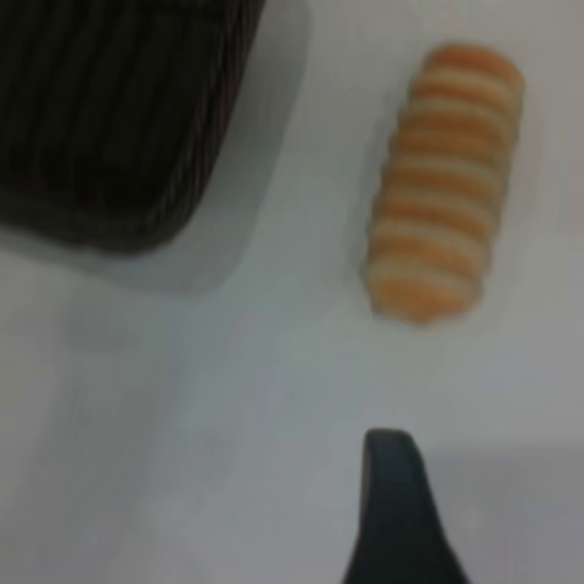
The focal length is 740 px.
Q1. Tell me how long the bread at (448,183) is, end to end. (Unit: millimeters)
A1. About 149 mm.

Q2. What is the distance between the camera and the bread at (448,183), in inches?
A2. Depth: 14.6 in.

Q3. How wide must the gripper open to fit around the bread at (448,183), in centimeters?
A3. Best guess: 6.3 cm.

